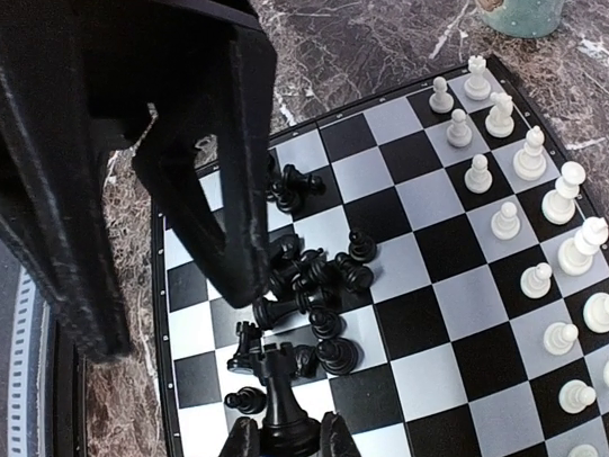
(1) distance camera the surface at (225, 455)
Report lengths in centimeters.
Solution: Its depth is about 7 cm.
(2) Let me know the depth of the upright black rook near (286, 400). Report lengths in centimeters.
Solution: Estimated at 9 cm.
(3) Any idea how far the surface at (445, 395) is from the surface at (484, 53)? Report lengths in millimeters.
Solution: Roughly 247 mm.
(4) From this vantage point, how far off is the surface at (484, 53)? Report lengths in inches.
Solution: Around 10 in.
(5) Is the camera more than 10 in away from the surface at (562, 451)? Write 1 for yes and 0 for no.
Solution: 0
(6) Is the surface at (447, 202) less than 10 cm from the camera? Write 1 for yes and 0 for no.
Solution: 0
